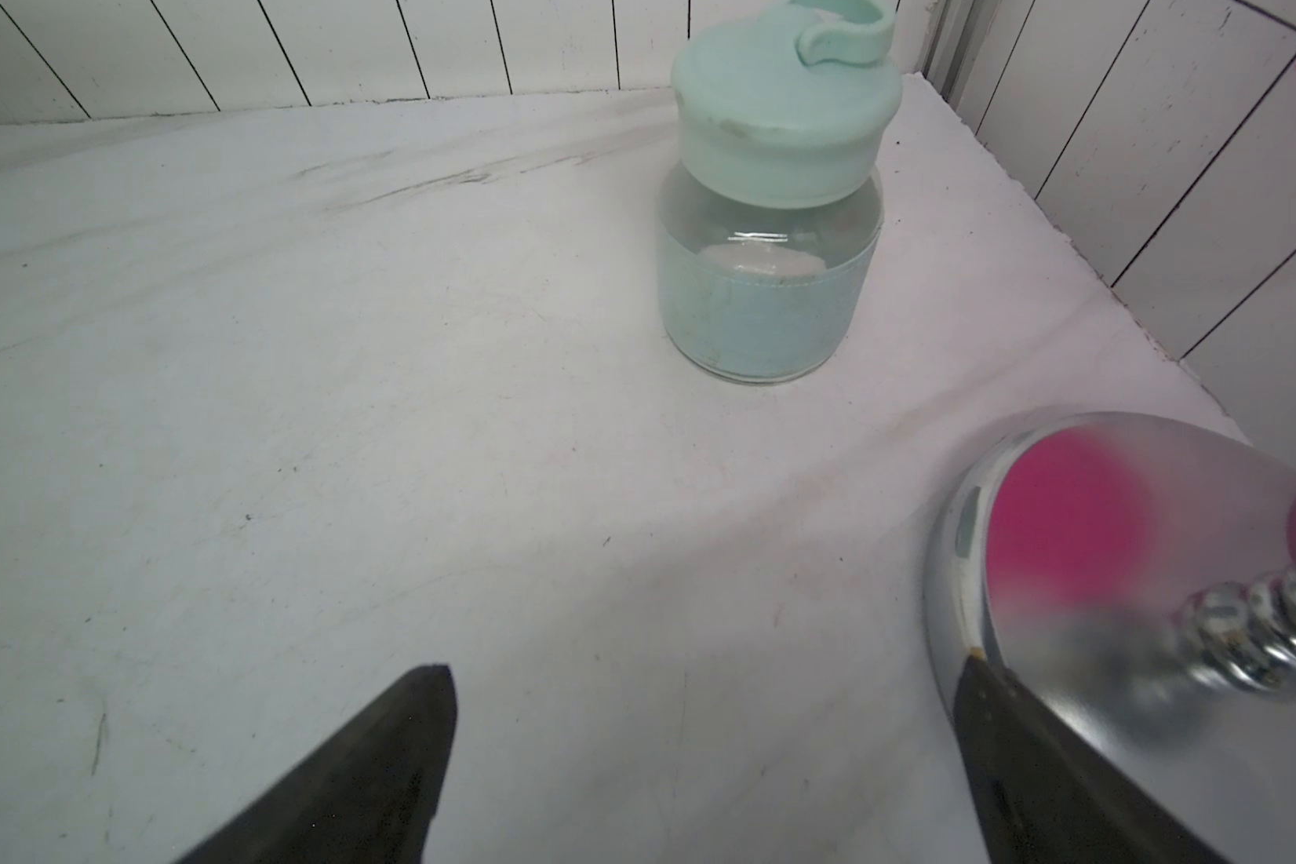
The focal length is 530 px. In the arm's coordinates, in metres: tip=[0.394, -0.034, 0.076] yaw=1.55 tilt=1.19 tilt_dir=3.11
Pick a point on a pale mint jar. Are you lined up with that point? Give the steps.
Pale mint jar: at (788, 84)
Going straight down, the gripper lands at: (698, 758)
Offset right in the picture ≈ 0.020 m
Offset up in the picture ≈ 0.136 m
Picture right, in the arm's axes = (cos(yaw), sin(yaw)) = (cos(1.55), sin(1.55)) = (0.021, 1.000)
Picture up, in the arm's axes = (-sin(yaw), cos(yaw)) = (-1.000, 0.021)
Move = offset right · picture right + offset up · picture up = 0.020 · (0.021, 1.000) + 0.136 · (-1.000, 0.021) = (-0.136, 0.023) m
Target = tip + move = (0.394, -0.034) + (-0.136, 0.023) = (0.258, -0.011) m
Length of the move = √((-0.136)² + 0.023²) = 0.138 m
Lined up (within 0.02 m)? 0.138 ≥ 0.02, so no
